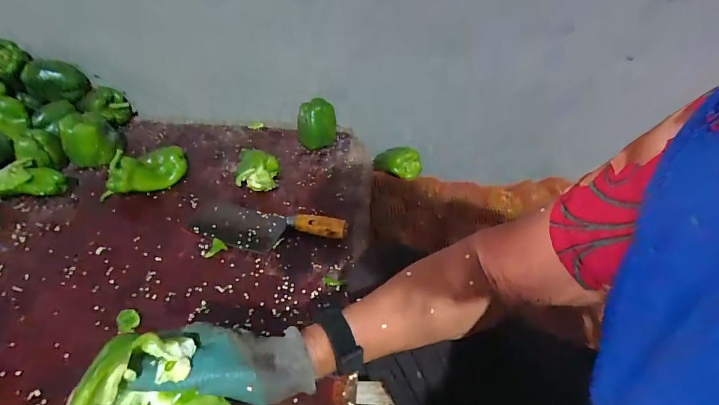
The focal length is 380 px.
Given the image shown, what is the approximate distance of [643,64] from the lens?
69.1 cm

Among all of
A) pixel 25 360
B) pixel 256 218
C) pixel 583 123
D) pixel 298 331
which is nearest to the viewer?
pixel 298 331

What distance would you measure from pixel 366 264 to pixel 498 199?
13.96 inches

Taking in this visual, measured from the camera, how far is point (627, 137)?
0.768m

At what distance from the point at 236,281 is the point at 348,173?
0.306 meters

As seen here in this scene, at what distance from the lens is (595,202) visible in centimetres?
27.0

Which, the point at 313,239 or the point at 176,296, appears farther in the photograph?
the point at 313,239

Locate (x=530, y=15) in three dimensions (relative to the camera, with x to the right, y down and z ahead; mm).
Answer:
(244, -268, 542)

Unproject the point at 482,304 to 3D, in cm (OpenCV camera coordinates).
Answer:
(11.6, 9.6, 35.5)

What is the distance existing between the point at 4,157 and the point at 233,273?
0.459m

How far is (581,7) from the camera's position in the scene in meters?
0.579

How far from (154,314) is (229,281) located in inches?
3.97

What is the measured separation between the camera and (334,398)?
420 millimetres

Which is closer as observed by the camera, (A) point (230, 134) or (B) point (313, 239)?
(B) point (313, 239)

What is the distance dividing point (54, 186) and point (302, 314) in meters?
0.486

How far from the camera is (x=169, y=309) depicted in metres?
0.502

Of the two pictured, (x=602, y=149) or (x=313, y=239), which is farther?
(x=602, y=149)

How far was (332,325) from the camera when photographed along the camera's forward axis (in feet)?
1.654

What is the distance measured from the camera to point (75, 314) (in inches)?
19.51

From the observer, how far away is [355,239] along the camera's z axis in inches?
24.05

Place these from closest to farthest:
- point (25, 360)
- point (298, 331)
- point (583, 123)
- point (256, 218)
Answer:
1. point (298, 331)
2. point (25, 360)
3. point (256, 218)
4. point (583, 123)

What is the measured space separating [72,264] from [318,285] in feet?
1.188

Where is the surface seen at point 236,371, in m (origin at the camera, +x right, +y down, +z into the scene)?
(-0.090, 0.124, 0.277)
